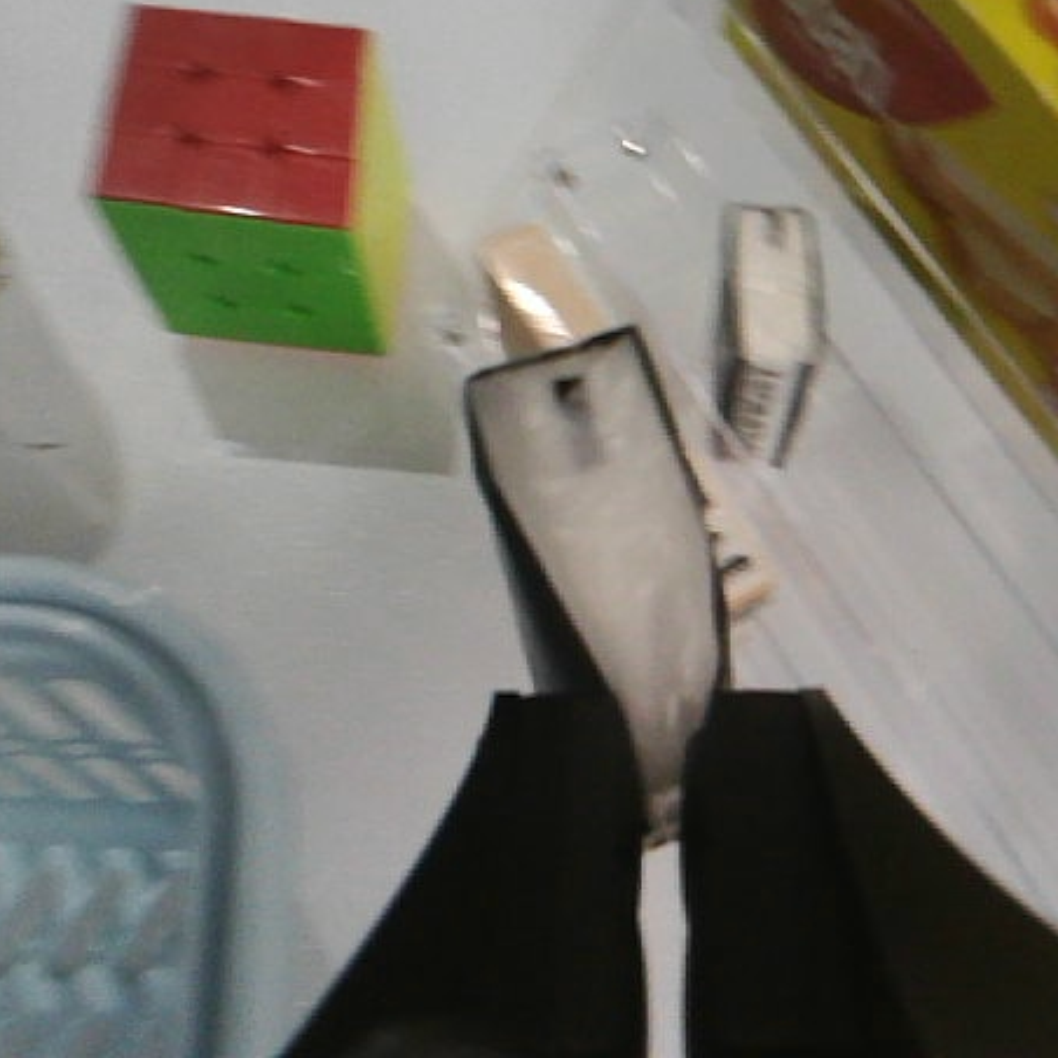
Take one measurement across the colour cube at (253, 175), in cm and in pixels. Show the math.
True span ≈ 12.2 cm
Edges: (238, 337), (269, 21)
Apparent span = √((269 - 238)² + (337 - 21)²) = 318 px
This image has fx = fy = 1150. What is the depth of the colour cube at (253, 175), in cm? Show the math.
Distance from the camera = focal length · true span / apparent span = 1150 · 12.2 / 318 = 44.1 cm
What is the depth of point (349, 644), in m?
0.439
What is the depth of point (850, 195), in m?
0.362
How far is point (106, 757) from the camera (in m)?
0.330
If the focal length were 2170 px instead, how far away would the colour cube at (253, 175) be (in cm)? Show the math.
Distance from the camera = focal length · true span / apparent span = 2170 · 12.2 / 318 = 83.3 cm
